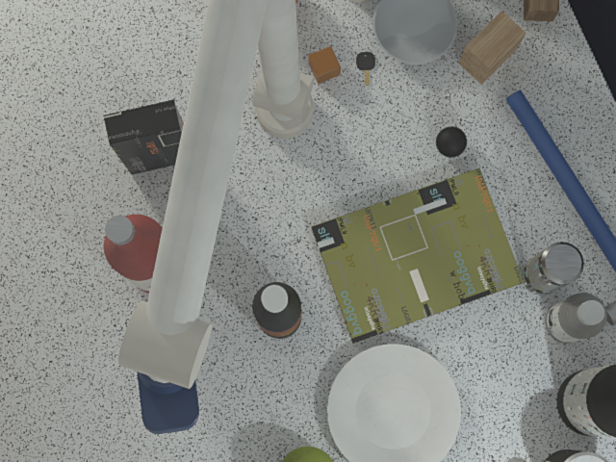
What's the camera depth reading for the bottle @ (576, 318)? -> about 1.34 meters
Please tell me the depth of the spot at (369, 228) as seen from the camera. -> about 1.46 meters
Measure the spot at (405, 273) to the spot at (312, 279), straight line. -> about 0.13 meters
